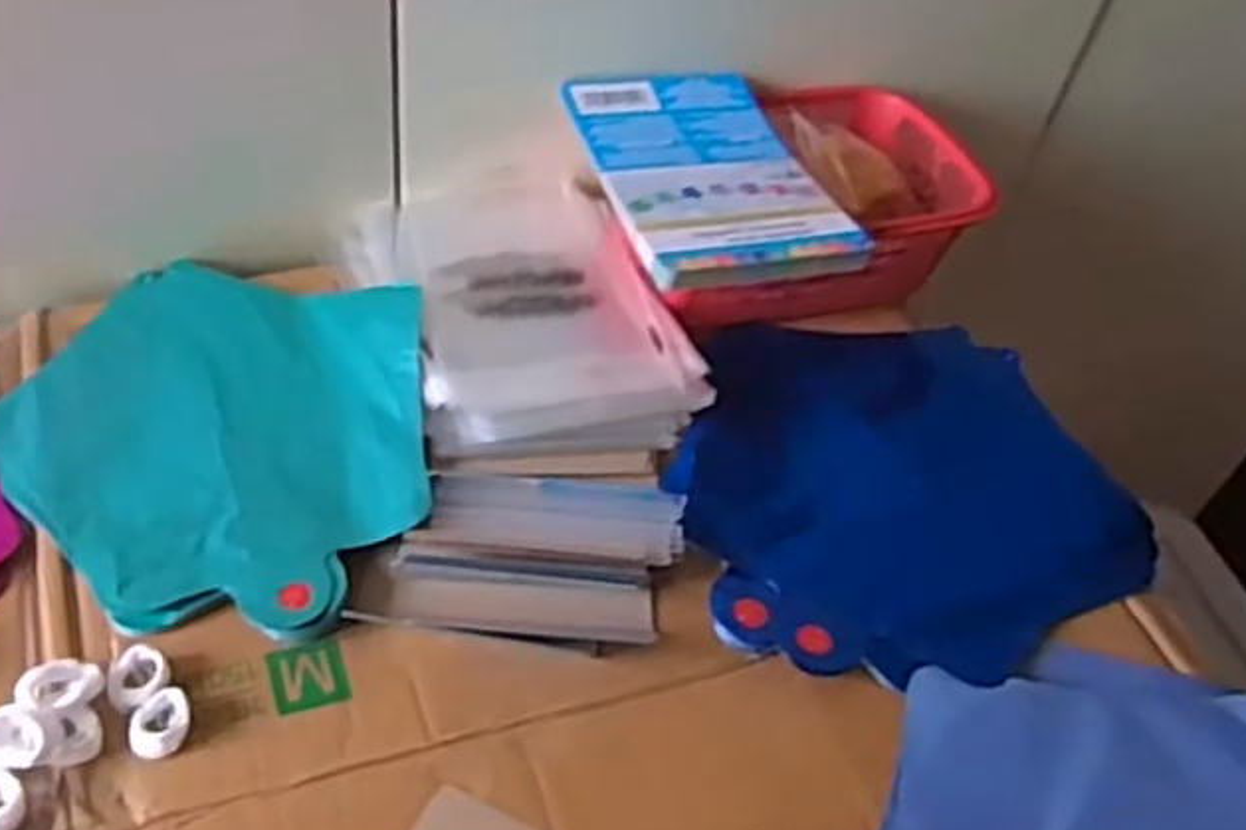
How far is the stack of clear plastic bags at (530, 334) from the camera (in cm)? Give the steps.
Edge pixels: (349, 242), (711, 395)
True size ≈ 22.5 cm
Size in pixels = √((711 − 349)² + (395 − 242)²) = 393 px
Focal length ≈ 1190 px
Distance from the camera = focal length × true size / size in pixels = 1190 × 22.5 / 393 = 68.1 cm
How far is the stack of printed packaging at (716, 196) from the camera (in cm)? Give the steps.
Edge pixels: (564, 85), (869, 257)
True size ≈ 19.3 cm
Size in pixels = √((869 − 564)² + (257 − 85)²) = 350 px
Distance from the camera = focal length × true size / size in pixels = 1190 × 19.3 / 350 = 65.6 cm
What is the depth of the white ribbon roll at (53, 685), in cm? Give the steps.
Edge pixels: (13, 690), (104, 680)
True size ≈ 3.9 cm
Size in pixels = √((104 − 13)² + (690 − 680)²) = 92 px
Distance from the camera = focal length × true size / size in pixels = 1190 × 3.9 / 92 = 50.4 cm
